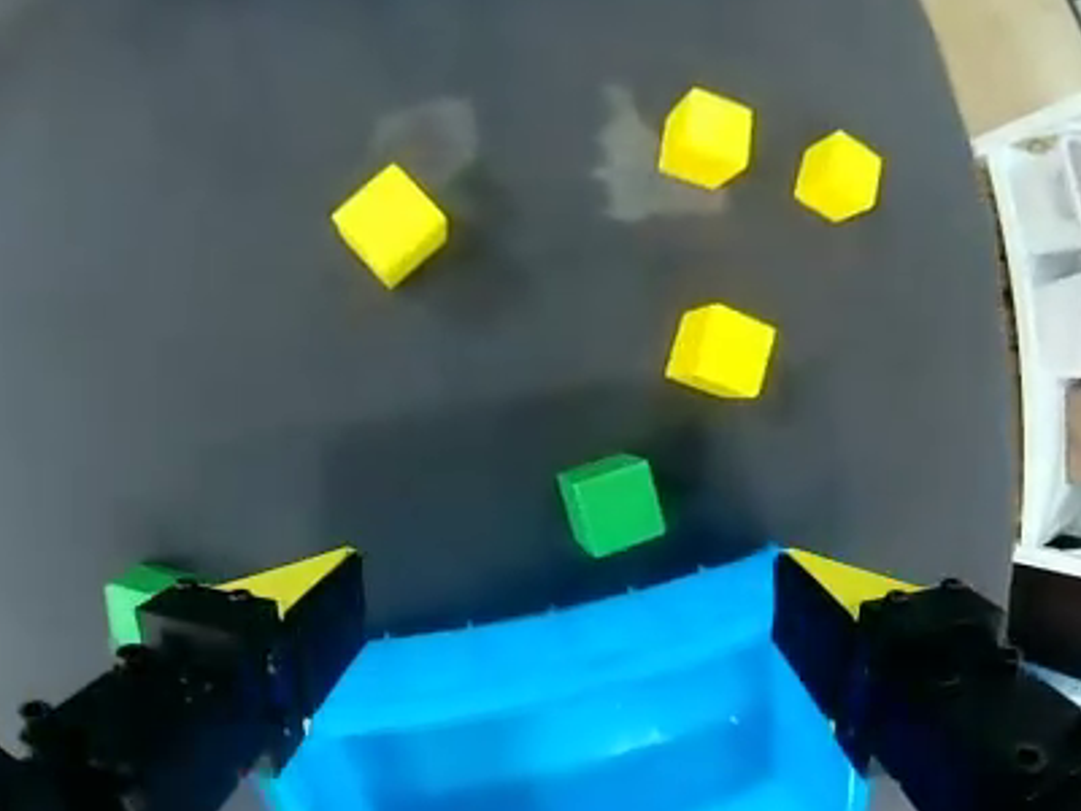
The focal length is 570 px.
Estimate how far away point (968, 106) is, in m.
1.27
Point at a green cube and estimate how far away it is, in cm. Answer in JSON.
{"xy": [609, 504], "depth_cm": 20.3}
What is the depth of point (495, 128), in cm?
22.7
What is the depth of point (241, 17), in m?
0.20
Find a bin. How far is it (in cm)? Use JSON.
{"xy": [574, 809], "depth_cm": 21.5}
